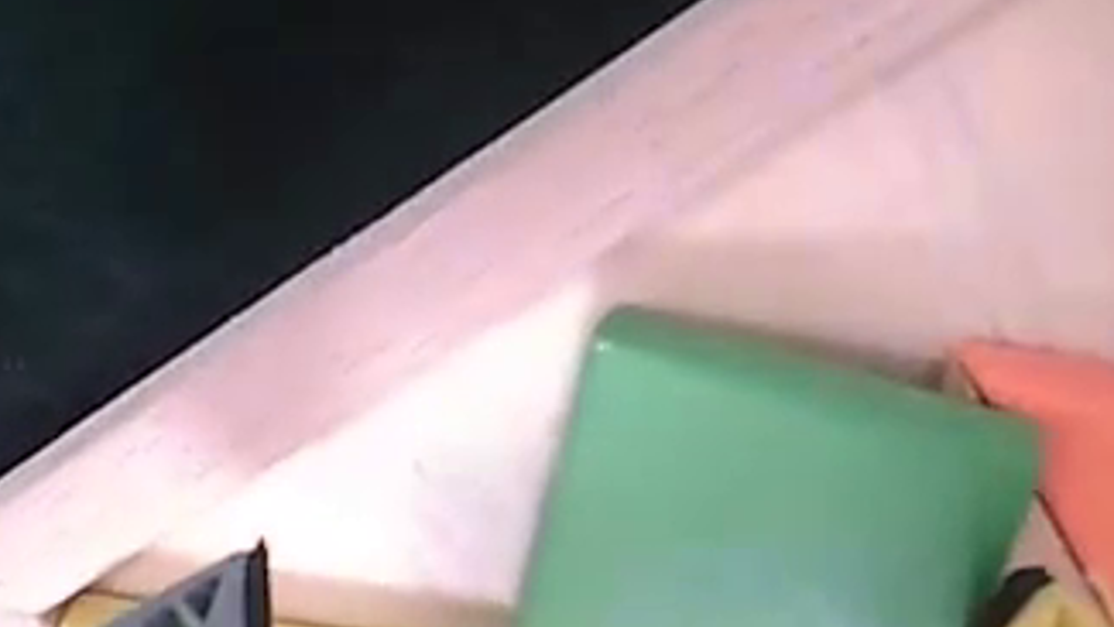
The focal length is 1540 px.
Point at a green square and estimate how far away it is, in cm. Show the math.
Pixel: (779, 529)
Edge pixels: (549, 491), (968, 622)
Size in the image = sqrt((968 - 549)^2 + (622 - 491)^2) = 439 px
Actual size: about 3.7 cm
Distance from the camera = focal length * actual size / size in the image = 1540 * 3.7 / 439 = 13.0 cm
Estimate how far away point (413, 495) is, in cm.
14.7
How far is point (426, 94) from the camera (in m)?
0.13
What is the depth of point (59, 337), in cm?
14.3
